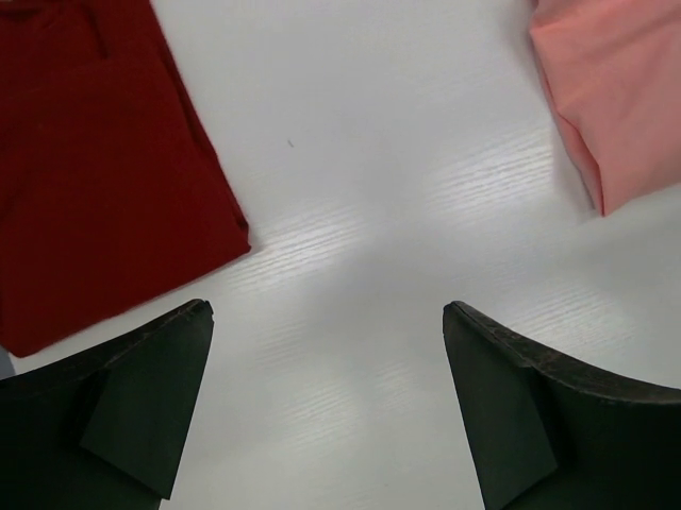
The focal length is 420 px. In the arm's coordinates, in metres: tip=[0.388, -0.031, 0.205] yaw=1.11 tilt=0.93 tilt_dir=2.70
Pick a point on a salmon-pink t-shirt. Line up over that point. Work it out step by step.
Salmon-pink t-shirt: pixel (624, 96)
Spot straight below the gripper: (343, 291)
Gap right in the image: about 0.214 m
Gap up in the image: about 0.145 m
Image right, in the arm's axes = (cos(yaw), sin(yaw)) = (cos(1.11), sin(1.11)) = (0.445, 0.896)
Image up, in the arm's axes = (-sin(yaw), cos(yaw)) = (-0.896, 0.445)
Move = gap right * image right + gap up * image up = 0.214 * (0.445, 0.896) + 0.145 * (-0.896, 0.445) = (-0.035, 0.256) m
Target = tip + move = (0.388, -0.031) + (-0.035, 0.256) = (0.353, 0.225) m
Distance to move = sqrt((-0.035)^2 + 0.256^2) = 0.258 m
Lined up before moving (within 0.02 m)? 0.258 >= 0.02, so no
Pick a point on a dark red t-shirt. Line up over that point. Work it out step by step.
Dark red t-shirt: pixel (96, 181)
Spot straight below the gripper: (343, 291)
Gap right in the image: about -0.183 m
Gap up in the image: about 0.085 m
Image right, in the arm's axes = (cos(yaw), sin(yaw)) = (cos(1.11), sin(1.11)) = (0.445, 0.896)
Image up, in the arm's axes = (-sin(yaw), cos(yaw)) = (-0.896, 0.445)
Move = gap right * image right + gap up * image up = -0.183 * (0.445, 0.896) + 0.085 * (-0.896, 0.445) = (-0.158, -0.126) m
Target = tip + move = (0.388, -0.031) + (-0.158, -0.126) = (0.230, -0.157) m
Distance to move = sqrt((-0.158)^2 + (-0.126)^2) = 0.202 m
Lined up before moving (within 0.02 m)? 0.202 >= 0.02, so no
